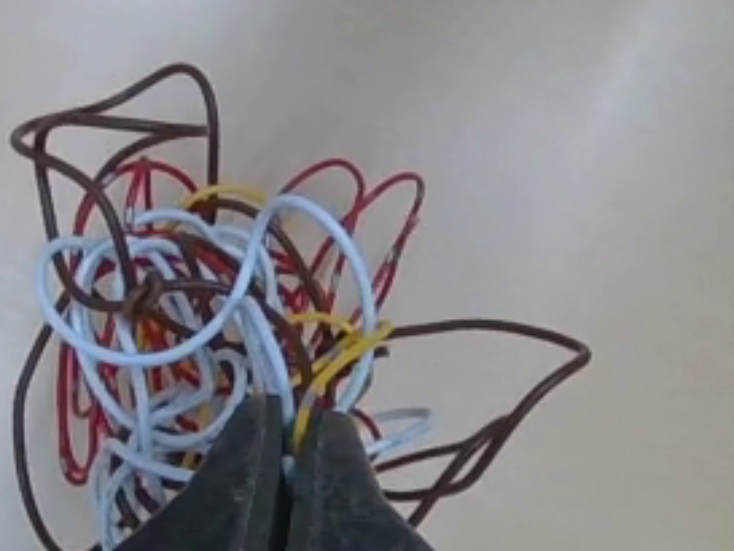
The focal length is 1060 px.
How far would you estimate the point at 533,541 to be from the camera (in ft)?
0.839

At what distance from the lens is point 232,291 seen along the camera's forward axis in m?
0.187

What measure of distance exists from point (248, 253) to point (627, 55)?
0.114 m

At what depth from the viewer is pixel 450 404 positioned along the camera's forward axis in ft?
0.816

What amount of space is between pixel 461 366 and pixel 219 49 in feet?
0.299

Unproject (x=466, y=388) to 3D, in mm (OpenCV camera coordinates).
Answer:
(23, 27, 249)

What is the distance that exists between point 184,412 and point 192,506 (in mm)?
92

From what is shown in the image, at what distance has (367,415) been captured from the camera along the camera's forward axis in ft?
0.800

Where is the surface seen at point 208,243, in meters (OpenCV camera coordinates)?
(-0.030, -0.006, 0.196)

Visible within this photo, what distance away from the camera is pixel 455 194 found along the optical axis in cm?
24.6

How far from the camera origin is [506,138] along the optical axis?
247 mm

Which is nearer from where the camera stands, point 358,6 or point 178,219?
point 178,219

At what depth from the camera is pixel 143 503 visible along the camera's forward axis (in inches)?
8.11

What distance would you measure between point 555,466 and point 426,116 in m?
0.090

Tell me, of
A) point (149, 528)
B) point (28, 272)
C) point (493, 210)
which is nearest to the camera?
point (149, 528)

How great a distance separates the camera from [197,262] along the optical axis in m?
0.194

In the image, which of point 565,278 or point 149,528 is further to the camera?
point 565,278

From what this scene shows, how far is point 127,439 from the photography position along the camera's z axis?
0.202 metres

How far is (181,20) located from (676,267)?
0.429 ft

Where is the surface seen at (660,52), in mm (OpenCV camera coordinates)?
(70, -53, 254)

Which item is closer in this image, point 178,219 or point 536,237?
point 178,219

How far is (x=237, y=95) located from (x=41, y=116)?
0.139 feet

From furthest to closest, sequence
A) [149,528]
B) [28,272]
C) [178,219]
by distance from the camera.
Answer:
[28,272] → [178,219] → [149,528]
